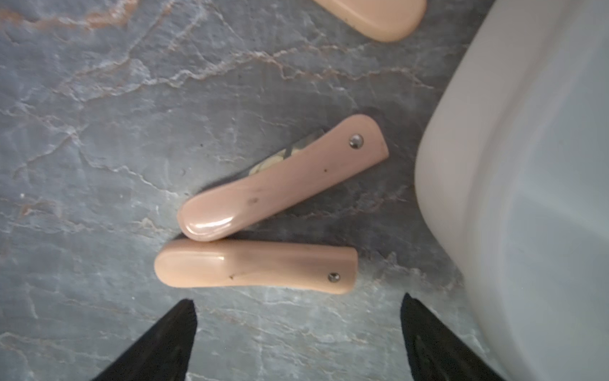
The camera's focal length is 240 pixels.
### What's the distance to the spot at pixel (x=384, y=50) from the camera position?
Its depth is about 9.7 cm.

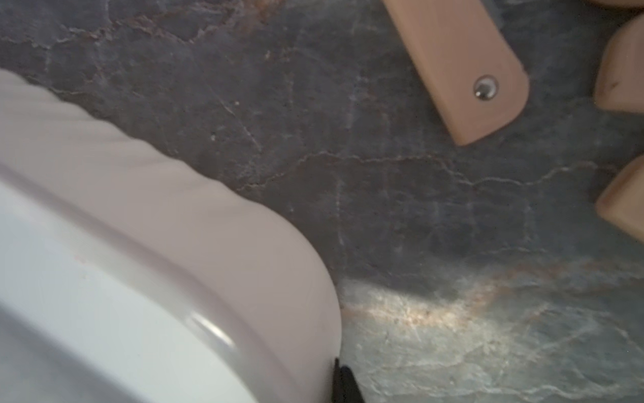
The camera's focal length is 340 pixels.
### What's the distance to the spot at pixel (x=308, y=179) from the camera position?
Its depth is about 11.4 cm.

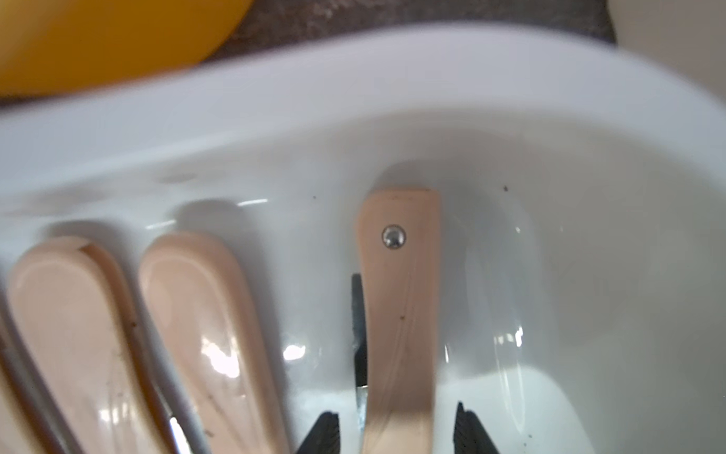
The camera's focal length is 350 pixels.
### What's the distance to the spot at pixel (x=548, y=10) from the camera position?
Its depth is about 8.3 cm.

